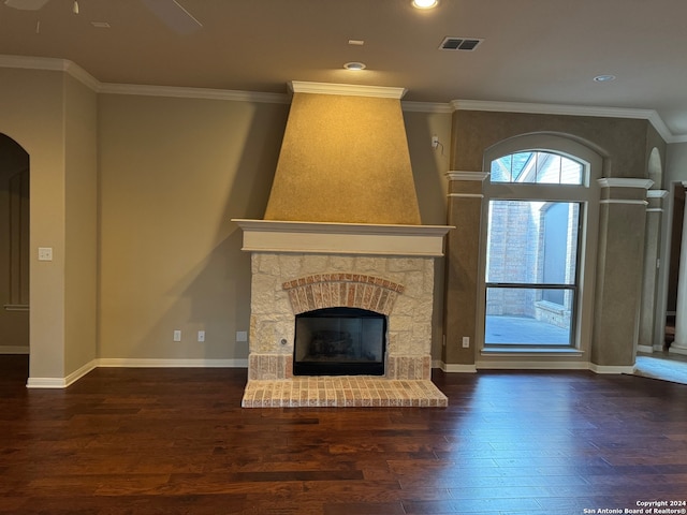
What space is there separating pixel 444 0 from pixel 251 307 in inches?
110

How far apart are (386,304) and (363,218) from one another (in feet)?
2.68

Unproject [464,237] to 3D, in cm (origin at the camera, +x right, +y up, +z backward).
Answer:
(125, 21, -475)

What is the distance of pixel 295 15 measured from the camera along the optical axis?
2.87m

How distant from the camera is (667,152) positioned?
5770mm

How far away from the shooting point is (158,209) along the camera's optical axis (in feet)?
15.0

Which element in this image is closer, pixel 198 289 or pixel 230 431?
pixel 230 431

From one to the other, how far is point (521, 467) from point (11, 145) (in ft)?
18.5

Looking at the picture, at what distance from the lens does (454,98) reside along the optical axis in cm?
454

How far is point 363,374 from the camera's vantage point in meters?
4.30

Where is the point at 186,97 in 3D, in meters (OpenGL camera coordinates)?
(-1.55, 1.58, -4.50)

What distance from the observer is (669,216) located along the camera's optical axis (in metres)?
5.94

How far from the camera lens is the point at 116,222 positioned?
14.9 ft

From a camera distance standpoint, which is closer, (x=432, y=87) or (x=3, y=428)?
(x=3, y=428)

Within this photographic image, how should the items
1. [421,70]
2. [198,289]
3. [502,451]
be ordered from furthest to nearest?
1. [198,289]
2. [421,70]
3. [502,451]

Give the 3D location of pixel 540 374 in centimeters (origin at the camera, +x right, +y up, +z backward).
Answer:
(205, -123, -477)

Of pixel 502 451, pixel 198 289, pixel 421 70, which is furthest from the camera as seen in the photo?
pixel 198 289

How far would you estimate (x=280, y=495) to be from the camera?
2.44 metres

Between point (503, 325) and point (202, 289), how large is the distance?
3266 mm

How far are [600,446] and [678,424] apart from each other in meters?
0.96

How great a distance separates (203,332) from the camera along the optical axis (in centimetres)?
466

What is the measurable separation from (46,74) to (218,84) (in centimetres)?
139

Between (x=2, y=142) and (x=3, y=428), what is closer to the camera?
(x=3, y=428)
